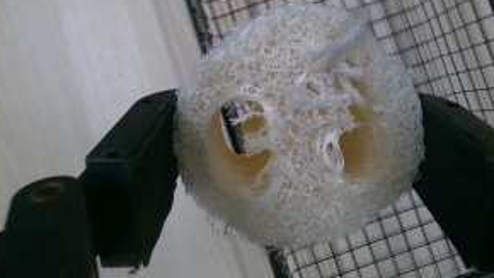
Q1. If the pale loofah sponge gets towed away from the middle of the image, which side goes first, right or left?
A1. right

Q2. Would tapping the pale loofah sponge from the left move it closer to the middle of the image?
A2. no

